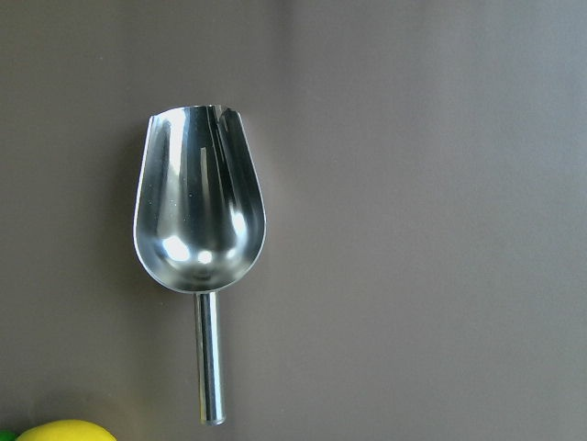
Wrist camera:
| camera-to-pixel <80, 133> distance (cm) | 34.1 |
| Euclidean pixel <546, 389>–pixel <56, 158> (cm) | 44.8 |
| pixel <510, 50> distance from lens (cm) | 33.4 |
